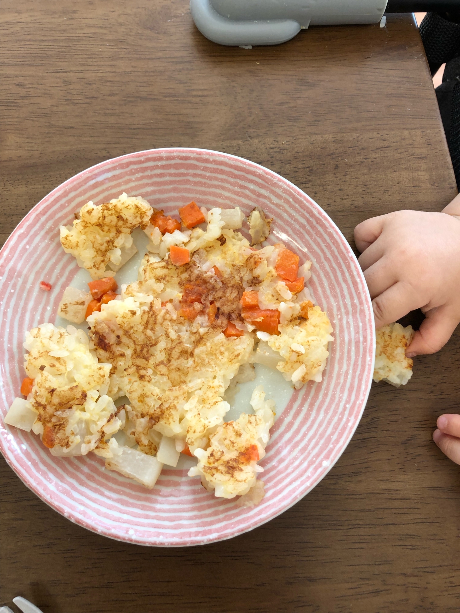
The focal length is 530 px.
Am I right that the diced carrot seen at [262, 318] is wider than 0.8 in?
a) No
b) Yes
a
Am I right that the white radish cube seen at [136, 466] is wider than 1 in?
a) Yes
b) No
b
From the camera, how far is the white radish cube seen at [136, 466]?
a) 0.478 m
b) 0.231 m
b
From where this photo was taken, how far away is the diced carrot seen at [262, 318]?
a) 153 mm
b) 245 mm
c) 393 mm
b
